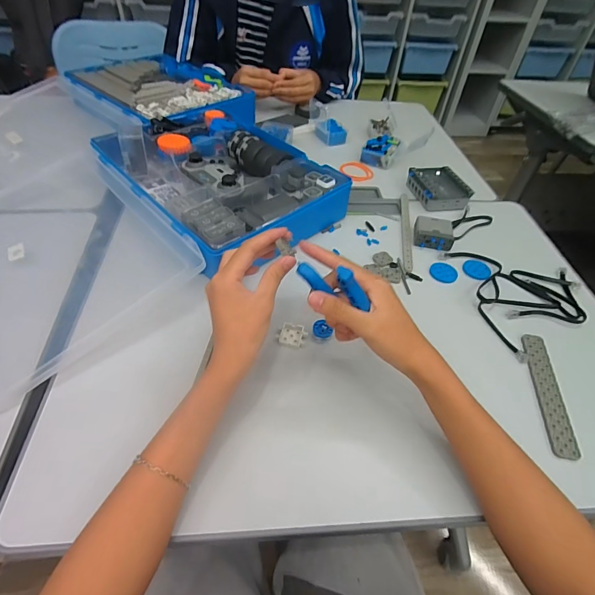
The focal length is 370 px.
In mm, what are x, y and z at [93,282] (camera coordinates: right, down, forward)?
(-269, -20, 486)

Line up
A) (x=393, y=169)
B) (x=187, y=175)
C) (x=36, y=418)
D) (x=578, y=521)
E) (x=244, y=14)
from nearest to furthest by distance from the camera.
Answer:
1. (x=578, y=521)
2. (x=36, y=418)
3. (x=187, y=175)
4. (x=393, y=169)
5. (x=244, y=14)

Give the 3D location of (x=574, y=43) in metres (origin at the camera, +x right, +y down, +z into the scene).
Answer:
(1.453, -1.332, 1.933)

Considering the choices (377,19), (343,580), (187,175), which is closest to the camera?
(343,580)

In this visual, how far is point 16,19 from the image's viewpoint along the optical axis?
4.984 feet

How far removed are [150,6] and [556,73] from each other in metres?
2.126

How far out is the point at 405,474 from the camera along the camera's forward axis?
34.5 centimetres

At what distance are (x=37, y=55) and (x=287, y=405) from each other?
1986 millimetres

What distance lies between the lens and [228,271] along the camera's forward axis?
0.334 metres

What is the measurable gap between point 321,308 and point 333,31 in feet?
3.025

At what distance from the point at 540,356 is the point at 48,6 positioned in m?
2.025

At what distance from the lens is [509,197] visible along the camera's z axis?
3.992ft

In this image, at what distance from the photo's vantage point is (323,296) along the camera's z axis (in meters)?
0.324

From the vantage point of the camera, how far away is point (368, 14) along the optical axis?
1.805m

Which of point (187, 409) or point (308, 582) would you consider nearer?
point (187, 409)

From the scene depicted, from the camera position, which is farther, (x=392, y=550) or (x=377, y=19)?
(x=377, y=19)

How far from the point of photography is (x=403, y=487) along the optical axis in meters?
0.339

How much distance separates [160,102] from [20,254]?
42.3 cm

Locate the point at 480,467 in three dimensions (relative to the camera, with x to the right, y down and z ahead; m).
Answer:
(0.154, 0.144, 0.311)

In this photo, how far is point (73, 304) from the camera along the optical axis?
17.99 inches

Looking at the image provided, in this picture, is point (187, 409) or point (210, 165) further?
point (210, 165)

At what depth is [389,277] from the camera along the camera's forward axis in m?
0.523

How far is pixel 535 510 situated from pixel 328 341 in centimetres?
24.5
